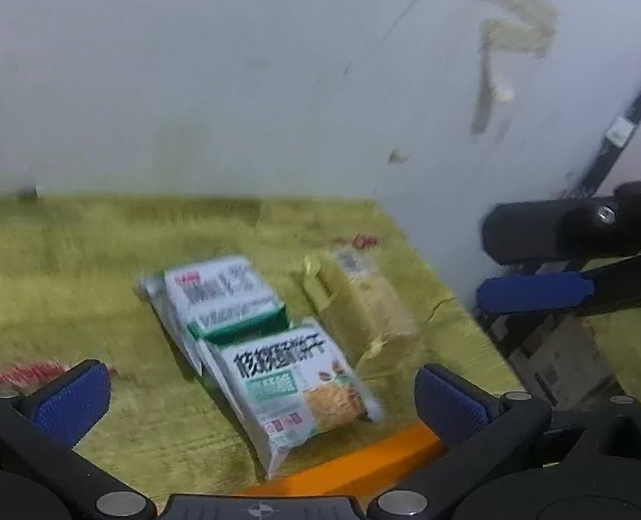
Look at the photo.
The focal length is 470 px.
Could you work out the distance between the point at (560, 385) and the point at (166, 51)?
[a] 917 millimeters
[b] 1614 millimeters

a

Could you work out the distance between the point at (56, 7) and the point at (93, 172)?
[a] 320 millimeters
[b] 155 millimeters

b

Could you work out the distance between the point at (351, 20) and the point at (26, 388)?
[a] 394 millimeters
[b] 1717 millimeters
[c] 822 millimeters

a

